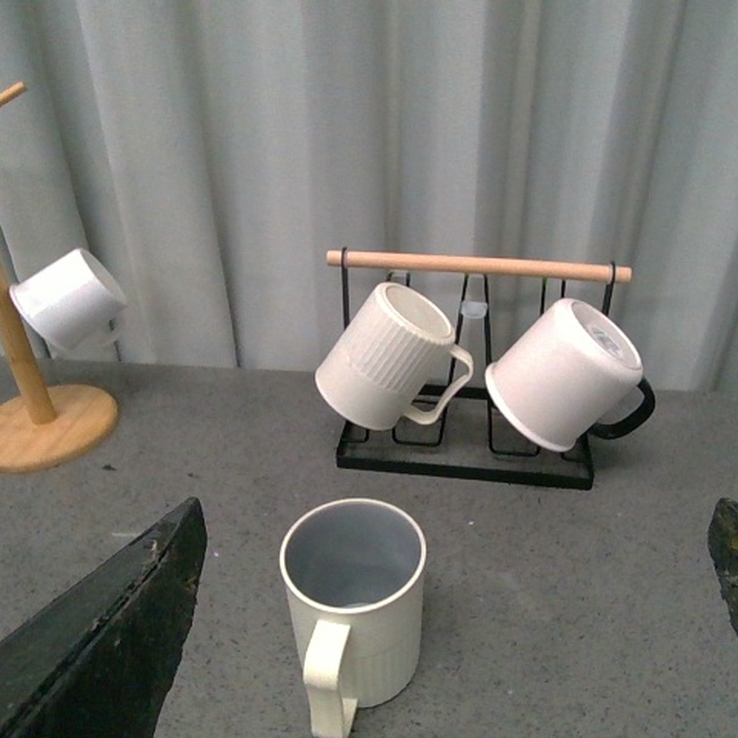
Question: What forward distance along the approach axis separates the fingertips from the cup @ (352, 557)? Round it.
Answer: The forward offset of the cup @ (352, 557) from the gripper's fingertips along the gripper's pointing direction is 8 inches.

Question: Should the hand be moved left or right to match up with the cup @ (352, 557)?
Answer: The cup @ (352, 557) is positioned to the gripper's left.

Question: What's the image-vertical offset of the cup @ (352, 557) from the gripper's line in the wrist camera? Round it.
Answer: The up/down move of the end effector in its own frame that lines it up with the cup @ (352, 557) is 9 inches down.

